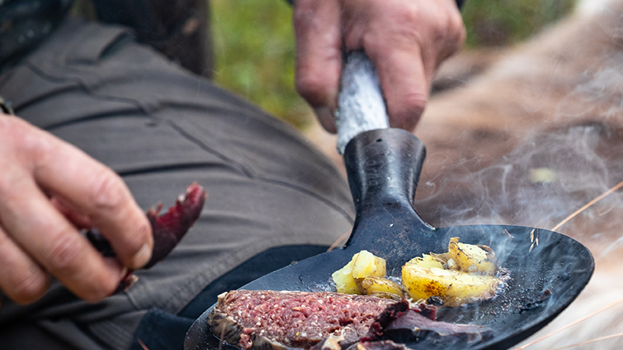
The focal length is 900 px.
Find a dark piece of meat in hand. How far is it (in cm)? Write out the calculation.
Position in the image: (161, 228)
Endpoints: (111, 257), (206, 195)
Apparent size = √((206 − 111)² + (257 − 195)²) = 113 px
True size ≈ 7.1 cm
Depth = focal length × true size ÷ apparent size = 900 × 7.1 ÷ 113 = 56.5 cm
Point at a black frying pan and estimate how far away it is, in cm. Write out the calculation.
Position in the image: (398, 244)
Endpoints: (190, 328), (576, 241)
Apparent size = √((576 − 190)² + (328 − 241)²) = 396 px
True size ≈ 25.0 cm
Depth = focal length × true size ÷ apparent size = 900 × 25.0 ÷ 396 = 56.8 cm
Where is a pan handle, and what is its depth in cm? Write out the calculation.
Position in the image: (378, 161)
Endpoints: (353, 53), (397, 242)
Apparent size = √((397 − 353)² + (242 − 53)²) = 194 px
True size ≈ 13.0 cm
Depth = focal length × true size ÷ apparent size = 900 × 13.0 ÷ 194 = 60.3 cm
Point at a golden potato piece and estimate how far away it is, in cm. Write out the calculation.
Position in the image: (447, 284)
Endpoints: (403, 280), (496, 291)
Apparent size = √((496 − 403)² + (291 − 280)²) = 94 px
True size ≈ 5.6 cm
Depth = focal length × true size ÷ apparent size = 900 × 5.6 ÷ 94 = 53.6 cm
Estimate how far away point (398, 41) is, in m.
0.699
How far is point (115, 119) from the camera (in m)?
0.781
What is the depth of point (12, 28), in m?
0.781
